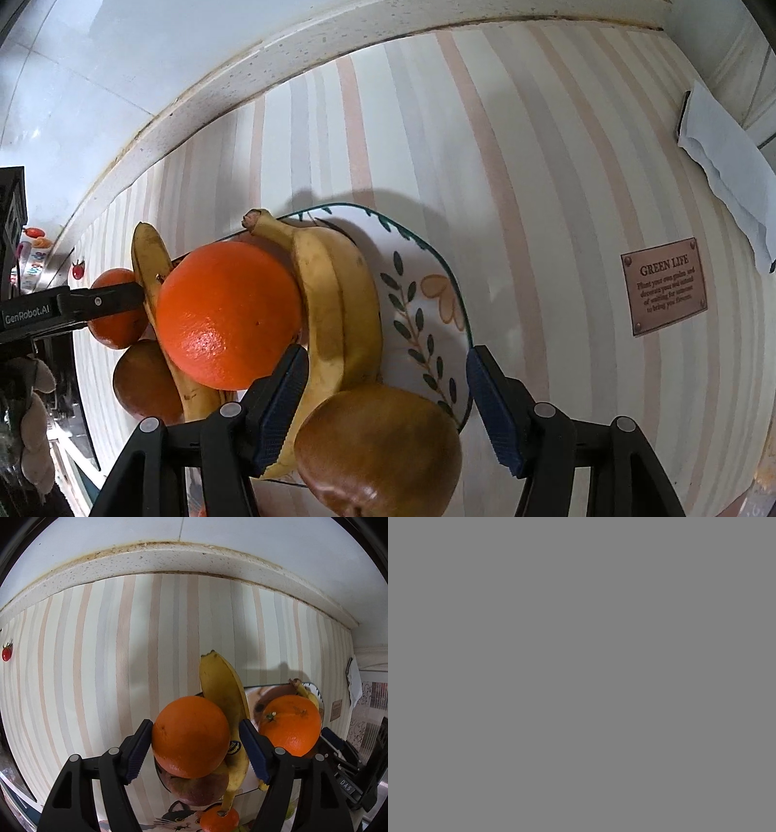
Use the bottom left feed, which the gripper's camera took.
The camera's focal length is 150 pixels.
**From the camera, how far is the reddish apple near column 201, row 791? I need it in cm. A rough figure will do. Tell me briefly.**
The reddish apple near column 201, row 791 sits 10 cm from the camera.

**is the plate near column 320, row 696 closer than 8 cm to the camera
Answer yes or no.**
no

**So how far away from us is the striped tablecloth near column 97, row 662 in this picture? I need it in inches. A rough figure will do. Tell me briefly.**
The range from the camera to the striped tablecloth near column 97, row 662 is 6 in.

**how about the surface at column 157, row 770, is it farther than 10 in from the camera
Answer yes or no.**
no

